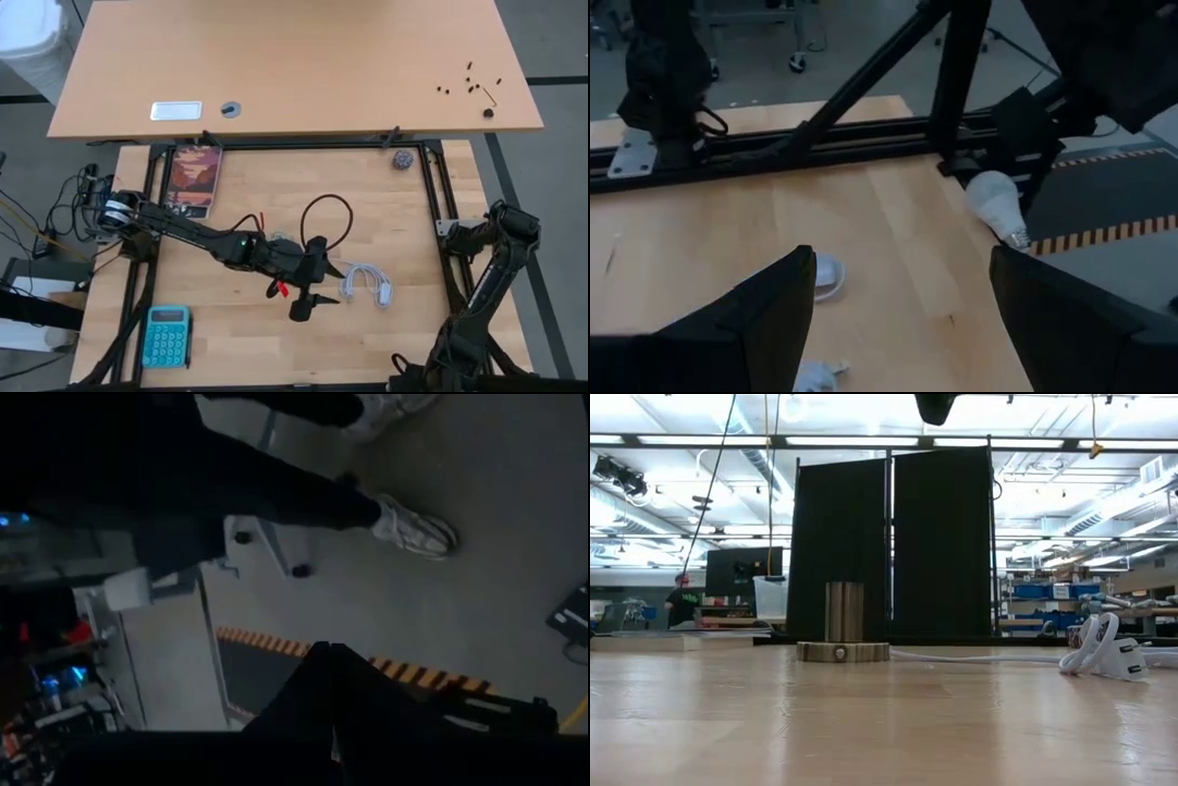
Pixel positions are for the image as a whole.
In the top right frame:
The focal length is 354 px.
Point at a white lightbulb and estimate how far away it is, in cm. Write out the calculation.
Location: (996, 202)
Edges: (972, 178), (1026, 226)
Size in pixels = sqrt((1026 - 972)**2 + (226 - 178)**2) = 72 px
Real size ~ 8.3 cm
Depth = focal length * real size / size in pixels = 354 * 8.3 / 72 = 40.8 cm
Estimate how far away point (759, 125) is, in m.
0.56
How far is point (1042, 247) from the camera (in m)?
1.38
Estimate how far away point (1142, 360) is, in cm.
5.5
